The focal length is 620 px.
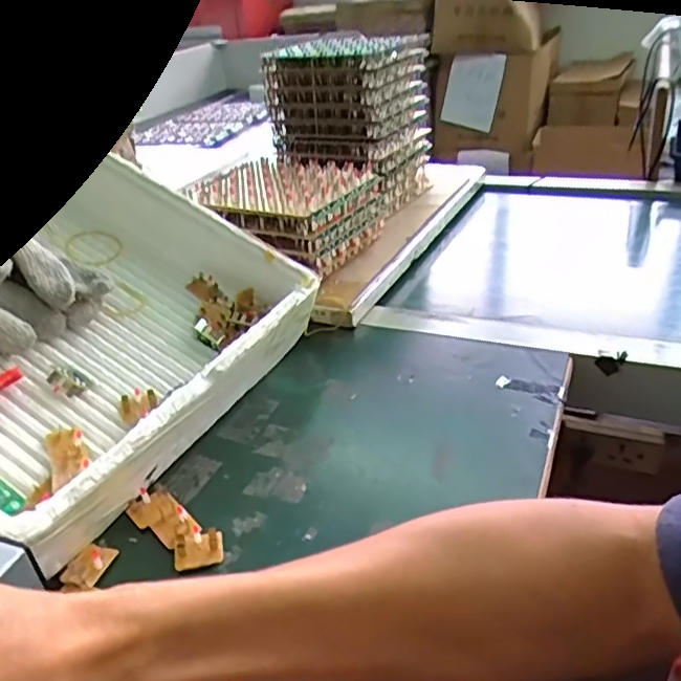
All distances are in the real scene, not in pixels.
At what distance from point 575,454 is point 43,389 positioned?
2.090ft

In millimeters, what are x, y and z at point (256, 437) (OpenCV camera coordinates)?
(-67, 77, 491)

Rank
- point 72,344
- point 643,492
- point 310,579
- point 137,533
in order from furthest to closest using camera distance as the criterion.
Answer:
point 643,492, point 72,344, point 137,533, point 310,579

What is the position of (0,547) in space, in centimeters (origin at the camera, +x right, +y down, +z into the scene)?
(-17.4, 10.6, 31.6)

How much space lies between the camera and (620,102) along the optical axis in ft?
6.866

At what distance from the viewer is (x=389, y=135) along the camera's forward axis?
2.519ft

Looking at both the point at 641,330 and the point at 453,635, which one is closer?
the point at 453,635

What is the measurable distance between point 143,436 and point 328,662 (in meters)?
0.213

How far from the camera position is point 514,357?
1.783 ft

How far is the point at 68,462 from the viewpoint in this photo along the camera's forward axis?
1.409 feet

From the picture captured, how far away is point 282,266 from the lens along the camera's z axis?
56.0 centimetres

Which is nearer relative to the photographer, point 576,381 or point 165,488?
point 165,488

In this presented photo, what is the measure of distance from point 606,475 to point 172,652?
2.385 feet

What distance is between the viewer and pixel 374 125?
74.1 centimetres

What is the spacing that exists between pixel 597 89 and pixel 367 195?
5.901 feet

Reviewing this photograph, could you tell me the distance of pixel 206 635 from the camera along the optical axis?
0.218m

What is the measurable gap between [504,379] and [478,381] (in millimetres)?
22

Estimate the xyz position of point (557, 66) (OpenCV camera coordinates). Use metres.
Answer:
(0.715, -0.901, 2.036)

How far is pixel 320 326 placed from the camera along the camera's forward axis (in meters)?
0.613

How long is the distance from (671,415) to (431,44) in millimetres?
2025

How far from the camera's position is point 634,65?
1733 millimetres

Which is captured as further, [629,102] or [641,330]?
[629,102]

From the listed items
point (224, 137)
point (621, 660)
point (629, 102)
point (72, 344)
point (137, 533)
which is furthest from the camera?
point (629, 102)
